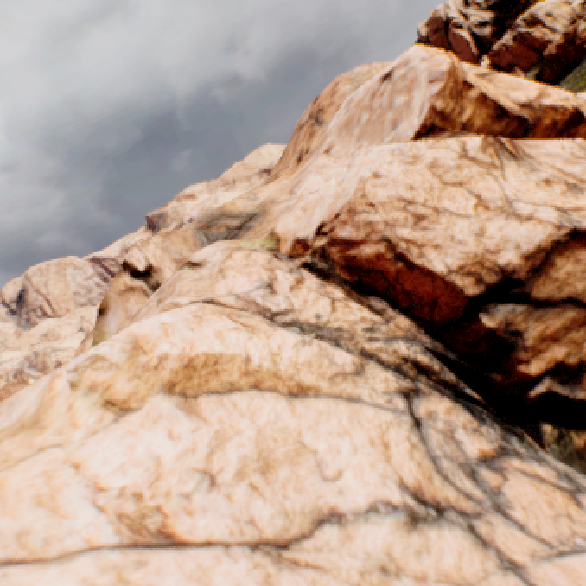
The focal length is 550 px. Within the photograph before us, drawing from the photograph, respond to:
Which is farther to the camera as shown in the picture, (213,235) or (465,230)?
(213,235)

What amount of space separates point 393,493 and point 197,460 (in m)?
3.20

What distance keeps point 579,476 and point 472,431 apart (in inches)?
93.1

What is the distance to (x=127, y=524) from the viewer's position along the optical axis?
6931 millimetres

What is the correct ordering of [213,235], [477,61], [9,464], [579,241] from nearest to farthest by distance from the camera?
[9,464], [579,241], [213,235], [477,61]

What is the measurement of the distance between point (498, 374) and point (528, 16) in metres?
69.6

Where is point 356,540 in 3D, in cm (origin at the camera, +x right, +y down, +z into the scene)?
(86, 350, 819)

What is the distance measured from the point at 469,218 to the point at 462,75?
6.08 m

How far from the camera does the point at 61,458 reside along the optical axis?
7991mm

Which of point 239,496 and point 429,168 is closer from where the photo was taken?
point 239,496

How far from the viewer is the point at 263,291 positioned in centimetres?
1351

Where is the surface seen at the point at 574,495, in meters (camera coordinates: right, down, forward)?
(5.17, 3.73, 11.12)

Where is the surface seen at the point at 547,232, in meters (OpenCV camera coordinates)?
(5.51, -1.37, 12.80)

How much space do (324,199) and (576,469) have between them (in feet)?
27.8

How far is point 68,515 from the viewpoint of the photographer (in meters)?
6.96

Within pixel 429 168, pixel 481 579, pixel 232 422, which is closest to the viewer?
pixel 481 579

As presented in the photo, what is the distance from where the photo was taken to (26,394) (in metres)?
8.86

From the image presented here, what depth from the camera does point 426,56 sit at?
17546 millimetres

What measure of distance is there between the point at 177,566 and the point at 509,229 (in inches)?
398

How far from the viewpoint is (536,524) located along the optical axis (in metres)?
9.92

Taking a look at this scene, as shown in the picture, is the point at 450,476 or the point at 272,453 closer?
the point at 272,453

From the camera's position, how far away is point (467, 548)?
29.0 ft

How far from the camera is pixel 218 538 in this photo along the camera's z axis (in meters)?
7.25
